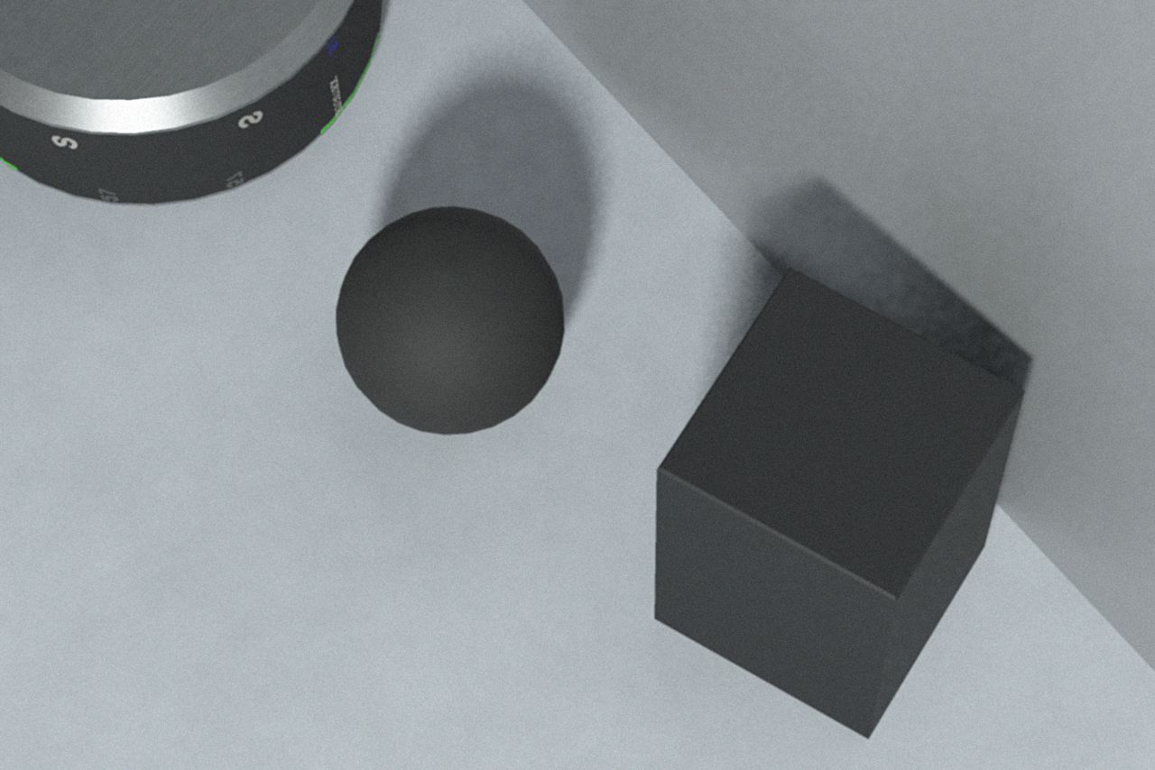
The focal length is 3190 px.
> How much distance separates the camera from the ball at <449, 320>?
534 mm
> How much distance separates the camera from the block at <829, 499>?
490 mm
> How much distance separates the camera from point <1011, 448>?
538 mm
